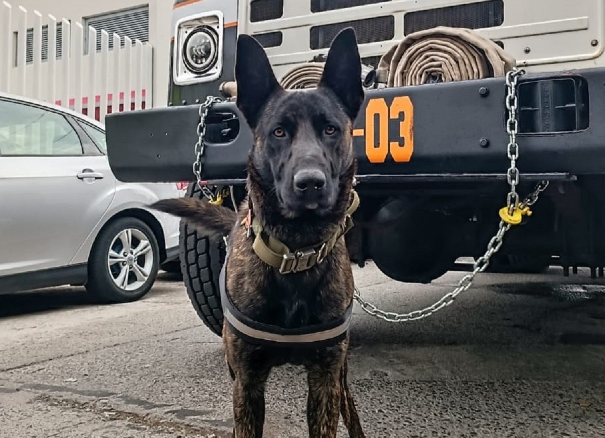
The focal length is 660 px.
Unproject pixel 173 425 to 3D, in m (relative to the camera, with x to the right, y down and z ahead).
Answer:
(-0.47, 0.75, 2.39)

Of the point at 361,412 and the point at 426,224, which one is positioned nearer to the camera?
the point at 361,412

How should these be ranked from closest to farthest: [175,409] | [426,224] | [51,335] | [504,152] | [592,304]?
1. [504,152]
2. [175,409]
3. [426,224]
4. [51,335]
5. [592,304]

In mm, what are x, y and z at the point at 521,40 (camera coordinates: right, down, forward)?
(904, -738, 2707)

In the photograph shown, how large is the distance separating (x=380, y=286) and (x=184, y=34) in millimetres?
3489

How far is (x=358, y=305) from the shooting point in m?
5.17

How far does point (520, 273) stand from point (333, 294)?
5646 millimetres

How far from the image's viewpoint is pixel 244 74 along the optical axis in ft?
7.03

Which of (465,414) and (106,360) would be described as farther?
(106,360)

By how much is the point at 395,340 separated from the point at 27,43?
9.56 m

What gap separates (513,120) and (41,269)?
374 cm

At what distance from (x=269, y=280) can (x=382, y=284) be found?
4472 millimetres

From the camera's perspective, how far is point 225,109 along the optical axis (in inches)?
103

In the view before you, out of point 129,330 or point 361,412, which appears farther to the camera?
point 129,330

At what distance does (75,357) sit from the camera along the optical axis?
347 cm

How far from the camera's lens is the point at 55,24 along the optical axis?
10.2 m

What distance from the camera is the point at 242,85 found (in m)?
2.15

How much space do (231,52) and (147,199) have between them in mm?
2588

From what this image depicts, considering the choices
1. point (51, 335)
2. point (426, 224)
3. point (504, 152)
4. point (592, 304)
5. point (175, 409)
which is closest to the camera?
point (504, 152)

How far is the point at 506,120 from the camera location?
2193 millimetres

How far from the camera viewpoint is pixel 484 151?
2.22 meters

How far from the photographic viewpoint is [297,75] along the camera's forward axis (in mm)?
3002

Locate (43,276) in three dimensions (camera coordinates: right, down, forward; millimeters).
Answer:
(-1886, 417, 4777)
